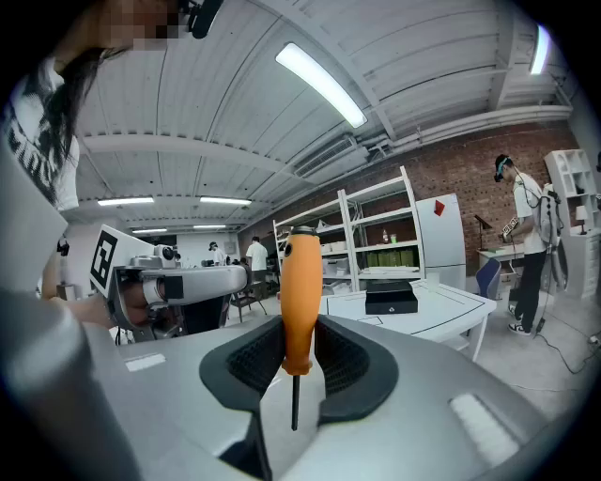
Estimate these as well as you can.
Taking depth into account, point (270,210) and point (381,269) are 392 centimeters apart.
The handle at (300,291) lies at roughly 9 centimeters from the camera.
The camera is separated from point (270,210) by 480 centimeters.
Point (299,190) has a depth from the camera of 389 centimeters.
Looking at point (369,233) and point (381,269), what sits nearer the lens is point (381,269).
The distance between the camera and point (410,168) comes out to 189 centimeters.
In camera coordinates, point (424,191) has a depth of 179 centimeters.
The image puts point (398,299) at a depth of 63 centimeters.
